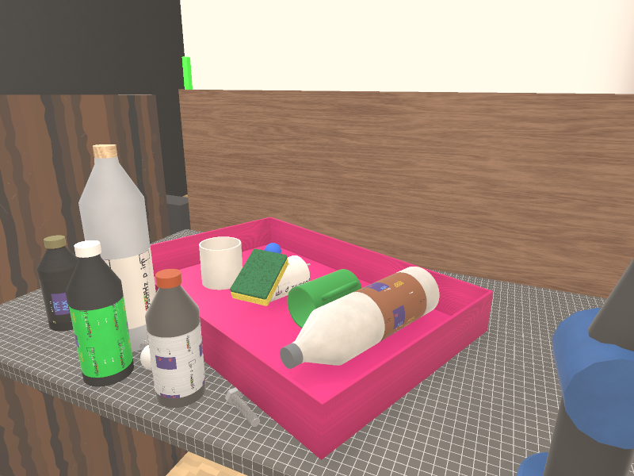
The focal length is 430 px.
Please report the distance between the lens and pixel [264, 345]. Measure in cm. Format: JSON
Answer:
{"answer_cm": 68.3}
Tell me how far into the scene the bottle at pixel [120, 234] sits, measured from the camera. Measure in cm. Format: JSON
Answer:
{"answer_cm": 60.9}
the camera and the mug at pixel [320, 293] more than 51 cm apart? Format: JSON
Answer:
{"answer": true}
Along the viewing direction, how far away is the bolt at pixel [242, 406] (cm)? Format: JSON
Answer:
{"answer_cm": 53.5}
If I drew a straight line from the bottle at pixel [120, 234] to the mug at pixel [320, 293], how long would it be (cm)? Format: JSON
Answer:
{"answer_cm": 31.7}
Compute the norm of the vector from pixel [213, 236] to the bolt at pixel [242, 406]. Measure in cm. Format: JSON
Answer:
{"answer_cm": 54.2}
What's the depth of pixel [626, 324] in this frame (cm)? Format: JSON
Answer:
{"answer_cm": 32.2}
